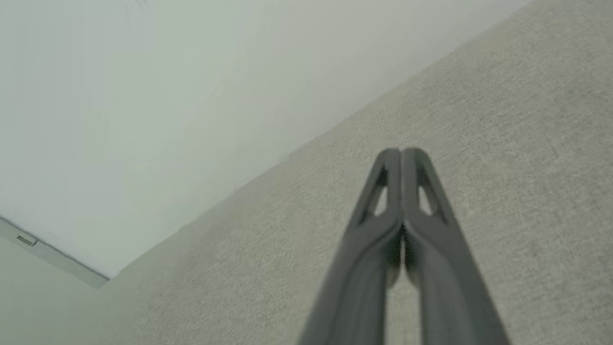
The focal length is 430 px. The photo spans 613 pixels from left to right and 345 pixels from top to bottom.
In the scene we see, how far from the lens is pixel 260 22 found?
641 millimetres

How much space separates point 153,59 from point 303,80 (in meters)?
0.238

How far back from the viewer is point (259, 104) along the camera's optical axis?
2.415ft

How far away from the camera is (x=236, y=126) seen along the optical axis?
775mm

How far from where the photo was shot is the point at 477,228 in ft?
0.744

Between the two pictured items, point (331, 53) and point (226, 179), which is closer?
point (331, 53)

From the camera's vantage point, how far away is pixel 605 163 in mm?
191

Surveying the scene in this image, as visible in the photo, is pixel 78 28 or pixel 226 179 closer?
pixel 78 28

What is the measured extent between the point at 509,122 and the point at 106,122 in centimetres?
74.6

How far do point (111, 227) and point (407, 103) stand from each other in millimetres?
826

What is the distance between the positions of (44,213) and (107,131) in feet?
1.053

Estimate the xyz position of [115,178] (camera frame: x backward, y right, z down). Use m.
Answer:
(-0.920, -0.367, 0.007)

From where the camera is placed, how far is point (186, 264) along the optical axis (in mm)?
512

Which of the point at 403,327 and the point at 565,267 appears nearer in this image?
the point at 565,267

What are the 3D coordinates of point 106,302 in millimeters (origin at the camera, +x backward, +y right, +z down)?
(-656, -268, 175)

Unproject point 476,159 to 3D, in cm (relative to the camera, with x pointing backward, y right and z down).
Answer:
(-26.3, 11.0, -0.8)

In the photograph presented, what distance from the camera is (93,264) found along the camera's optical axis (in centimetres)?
113.7

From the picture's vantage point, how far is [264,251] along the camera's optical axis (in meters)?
0.391

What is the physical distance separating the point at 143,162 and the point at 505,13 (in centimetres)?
69.9

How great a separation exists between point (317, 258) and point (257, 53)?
0.439m

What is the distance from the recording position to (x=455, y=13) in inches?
22.23

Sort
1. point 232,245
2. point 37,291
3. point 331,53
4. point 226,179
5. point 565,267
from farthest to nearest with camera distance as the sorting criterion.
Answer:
point 37,291 > point 226,179 > point 331,53 > point 232,245 > point 565,267

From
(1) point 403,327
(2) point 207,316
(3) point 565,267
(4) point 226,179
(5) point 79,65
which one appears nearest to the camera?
(3) point 565,267
